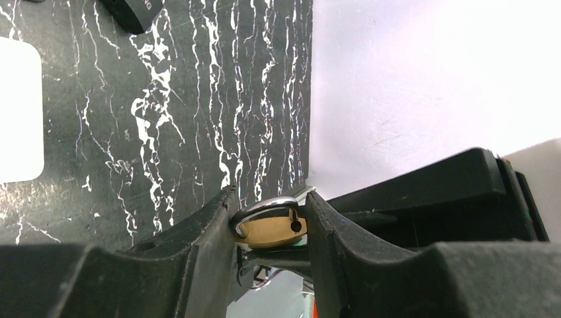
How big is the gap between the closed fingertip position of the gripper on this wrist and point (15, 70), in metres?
0.213

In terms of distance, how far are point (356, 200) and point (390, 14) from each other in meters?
0.682

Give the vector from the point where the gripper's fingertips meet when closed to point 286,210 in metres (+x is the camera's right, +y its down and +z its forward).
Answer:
(0.008, 0.005, -0.016)

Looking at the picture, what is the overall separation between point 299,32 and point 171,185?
1.603 feet

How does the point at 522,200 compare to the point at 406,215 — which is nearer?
the point at 522,200

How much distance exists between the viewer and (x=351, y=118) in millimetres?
762

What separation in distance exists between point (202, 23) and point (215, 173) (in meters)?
0.220

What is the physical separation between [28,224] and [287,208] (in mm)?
246

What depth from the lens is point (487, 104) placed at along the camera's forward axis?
0.606 m

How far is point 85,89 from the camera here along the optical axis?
0.892 ft

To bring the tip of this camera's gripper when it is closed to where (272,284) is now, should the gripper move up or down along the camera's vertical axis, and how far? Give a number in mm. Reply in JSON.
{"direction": "down", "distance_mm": 272}

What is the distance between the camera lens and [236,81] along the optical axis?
48.0 cm

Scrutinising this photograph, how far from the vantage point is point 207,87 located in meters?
0.420

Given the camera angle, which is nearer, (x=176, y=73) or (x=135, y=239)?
(x=135, y=239)

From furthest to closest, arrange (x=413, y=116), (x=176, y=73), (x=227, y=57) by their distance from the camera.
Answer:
(x=413, y=116), (x=227, y=57), (x=176, y=73)

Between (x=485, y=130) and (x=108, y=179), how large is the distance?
714mm

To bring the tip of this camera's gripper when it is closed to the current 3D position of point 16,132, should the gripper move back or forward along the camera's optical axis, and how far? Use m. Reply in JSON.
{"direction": "forward", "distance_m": 0.061}

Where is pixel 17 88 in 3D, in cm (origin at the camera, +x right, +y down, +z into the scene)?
(-19.1, -5.4, 20.9)

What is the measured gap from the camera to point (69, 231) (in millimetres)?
271

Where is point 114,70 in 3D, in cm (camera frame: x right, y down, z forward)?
(-16.7, -9.5, 29.4)

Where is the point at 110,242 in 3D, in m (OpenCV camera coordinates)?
(-0.181, 0.088, 0.310)

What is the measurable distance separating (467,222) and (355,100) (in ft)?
2.147

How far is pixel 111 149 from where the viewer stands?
0.987 feet

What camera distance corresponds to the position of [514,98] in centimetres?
58.0

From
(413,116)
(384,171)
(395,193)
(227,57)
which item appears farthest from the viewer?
(384,171)

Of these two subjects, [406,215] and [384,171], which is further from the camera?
[384,171]

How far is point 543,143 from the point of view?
4.91 inches
